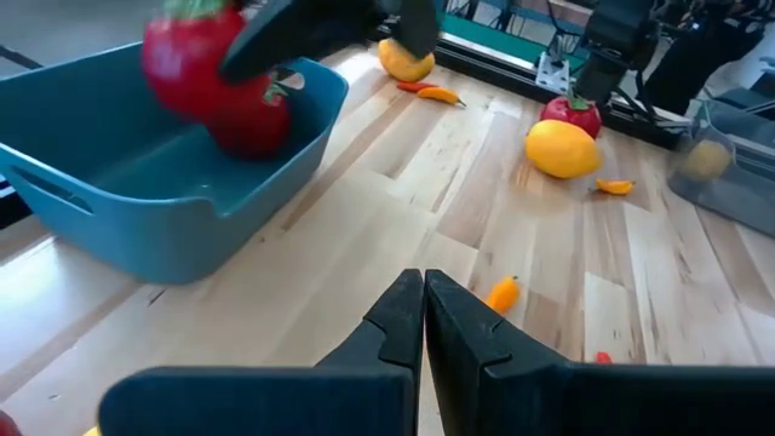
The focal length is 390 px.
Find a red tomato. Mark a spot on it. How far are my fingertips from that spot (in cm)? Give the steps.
Where the fingertips would meet: at (426, 289), depth ~ 11.0 cm
Red tomato: at (558, 110), depth ~ 44.5 cm
Ahead = object depth - fingertip depth = 44.5 - 11.0 = 33.5 cm
Right of the fingertips ~ 18.2 cm
Down from the fingertips ~ -14.5 cm
Total distance = sqrt(ahead**2 + right**2 + down**2) = sqrt(33.5**2 + 18.2**2 + (-14.5)**2) = 40.8 cm
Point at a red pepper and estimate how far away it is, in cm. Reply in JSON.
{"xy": [195, 29], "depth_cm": 19.1}
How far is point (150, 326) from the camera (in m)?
0.21
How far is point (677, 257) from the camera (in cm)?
37.0
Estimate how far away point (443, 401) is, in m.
0.08
